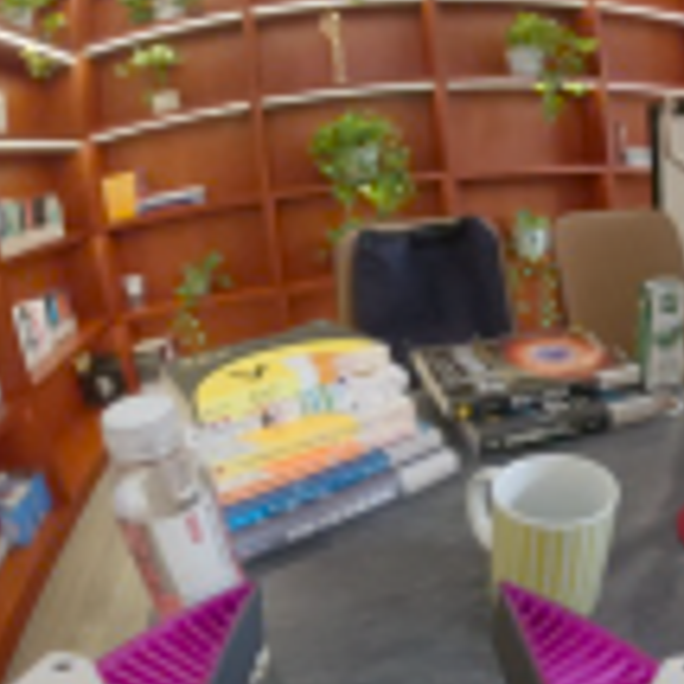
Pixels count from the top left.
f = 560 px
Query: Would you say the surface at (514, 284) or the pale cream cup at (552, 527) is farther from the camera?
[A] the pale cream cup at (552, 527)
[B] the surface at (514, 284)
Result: [B] the surface at (514, 284)
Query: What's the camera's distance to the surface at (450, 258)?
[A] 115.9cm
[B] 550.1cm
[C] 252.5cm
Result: [A] 115.9cm
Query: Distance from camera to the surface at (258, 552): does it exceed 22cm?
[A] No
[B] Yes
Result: [B] Yes
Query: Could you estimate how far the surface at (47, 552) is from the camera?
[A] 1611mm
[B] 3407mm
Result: [A] 1611mm
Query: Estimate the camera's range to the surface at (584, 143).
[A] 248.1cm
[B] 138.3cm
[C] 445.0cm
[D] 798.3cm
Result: [A] 248.1cm
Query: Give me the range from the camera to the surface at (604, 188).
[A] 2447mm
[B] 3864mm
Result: [A] 2447mm
